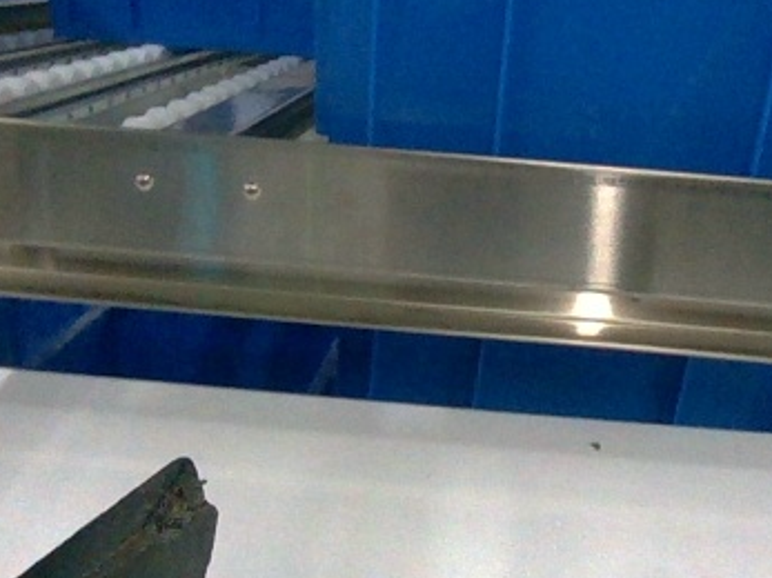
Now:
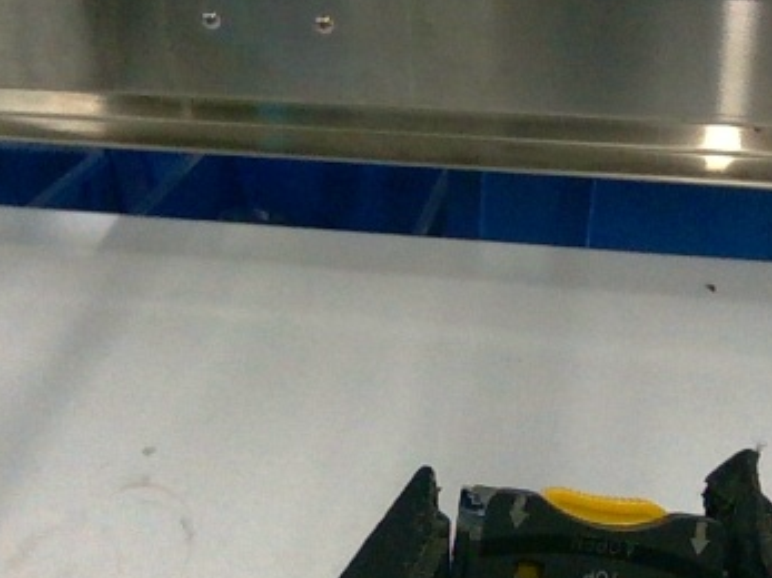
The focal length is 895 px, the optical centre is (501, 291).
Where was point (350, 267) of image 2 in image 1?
[252, 423]
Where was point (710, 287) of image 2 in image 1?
[595, 445]
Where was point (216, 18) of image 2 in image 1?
[150, 181]
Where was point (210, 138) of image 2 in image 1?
[126, 292]
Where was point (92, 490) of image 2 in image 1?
out of view
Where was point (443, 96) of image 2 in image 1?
[357, 260]
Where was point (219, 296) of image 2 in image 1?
[117, 448]
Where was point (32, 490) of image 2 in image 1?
out of view
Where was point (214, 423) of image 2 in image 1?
hidden
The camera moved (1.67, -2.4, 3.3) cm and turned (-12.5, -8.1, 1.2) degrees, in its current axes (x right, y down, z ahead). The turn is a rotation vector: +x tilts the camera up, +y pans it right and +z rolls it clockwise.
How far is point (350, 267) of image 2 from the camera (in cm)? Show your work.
In image 1: (252, 423)
Lens distortion: small
With the camera's turn undone = (252, 423) rotated by (12.5, 8.1, -1.2) degrees = (387, 229)
Shift in y = 229 - 267 = -38 px
Pixels from centre = 229 - 291 = -62 px
Depth = (focal length × move down - pixels from centre × move ahead) / shift = (895 × (-2.4) - (-62) × 3.3) / (-38) = (-2148 - (-204.6)) / (-38) = -1943.4 / (-38) = 51.1 cm
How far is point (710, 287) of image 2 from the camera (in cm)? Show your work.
In image 1: (595, 445)
Lens distortion: small
With the camera's turn undone = (595, 445) rotated by (12.5, 8.1, -1.2) degrees = (725, 246)
Shift in y = 246 - 287 = -41 px
Pixels from centre = 246 - 291 = -45 px
Depth = (focal length × move down - pixels from centre × move ahead) / shift = (895 × (-2.4) - (-45) × 3.3) / (-41) = (-2148 - (-148.5)) / (-41) = -1999.5 / (-41) = 48.8 cm
